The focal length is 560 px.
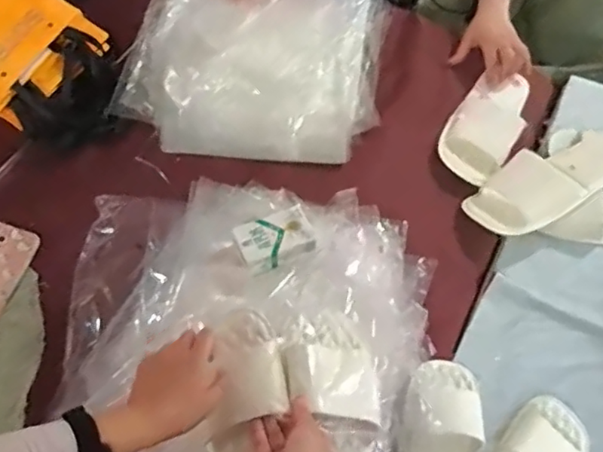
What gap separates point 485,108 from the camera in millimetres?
979

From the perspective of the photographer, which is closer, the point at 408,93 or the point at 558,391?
the point at 558,391

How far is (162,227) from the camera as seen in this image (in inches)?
31.57

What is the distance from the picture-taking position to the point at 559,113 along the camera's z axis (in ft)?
3.31

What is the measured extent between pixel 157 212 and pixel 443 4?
105.3 centimetres

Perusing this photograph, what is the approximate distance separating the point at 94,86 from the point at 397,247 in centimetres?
52.9

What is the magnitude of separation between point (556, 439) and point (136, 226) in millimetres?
627

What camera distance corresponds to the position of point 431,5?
4.871ft

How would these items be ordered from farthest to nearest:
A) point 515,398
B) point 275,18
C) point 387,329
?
point 275,18, point 515,398, point 387,329

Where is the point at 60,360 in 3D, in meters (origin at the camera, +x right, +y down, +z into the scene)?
(-0.305, 0.171, 0.699)

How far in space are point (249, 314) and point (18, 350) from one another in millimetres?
312

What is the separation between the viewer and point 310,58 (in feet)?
3.18

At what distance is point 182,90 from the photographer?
2.929ft

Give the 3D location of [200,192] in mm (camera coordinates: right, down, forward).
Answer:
(-148, -49, 824)

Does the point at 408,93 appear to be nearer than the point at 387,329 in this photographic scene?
No

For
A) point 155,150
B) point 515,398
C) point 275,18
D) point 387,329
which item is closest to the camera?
point 387,329

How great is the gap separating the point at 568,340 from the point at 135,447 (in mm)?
614

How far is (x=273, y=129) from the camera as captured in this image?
0.90 metres

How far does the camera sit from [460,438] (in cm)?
72.3

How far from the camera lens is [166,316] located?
75.5 centimetres

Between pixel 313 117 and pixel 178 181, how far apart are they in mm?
243

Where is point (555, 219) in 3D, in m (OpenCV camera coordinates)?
(0.373, -0.009, 0.858)

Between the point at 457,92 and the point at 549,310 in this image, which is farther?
the point at 457,92
